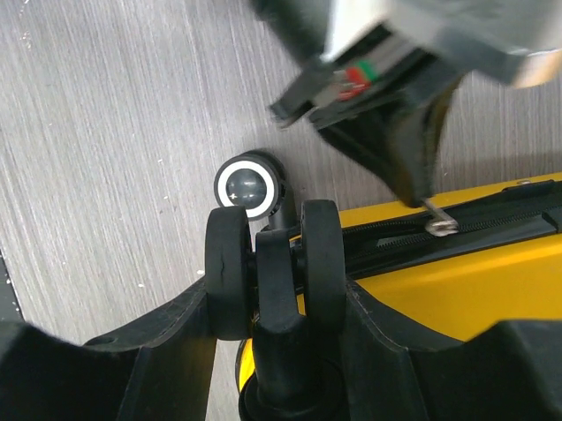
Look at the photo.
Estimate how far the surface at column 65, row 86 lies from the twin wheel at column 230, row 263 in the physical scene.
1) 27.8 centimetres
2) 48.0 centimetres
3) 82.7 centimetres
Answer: 1
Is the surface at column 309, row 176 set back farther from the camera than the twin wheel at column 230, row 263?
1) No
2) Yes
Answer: 2
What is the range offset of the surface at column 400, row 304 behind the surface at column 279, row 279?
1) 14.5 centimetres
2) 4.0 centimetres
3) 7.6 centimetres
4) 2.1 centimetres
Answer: 3
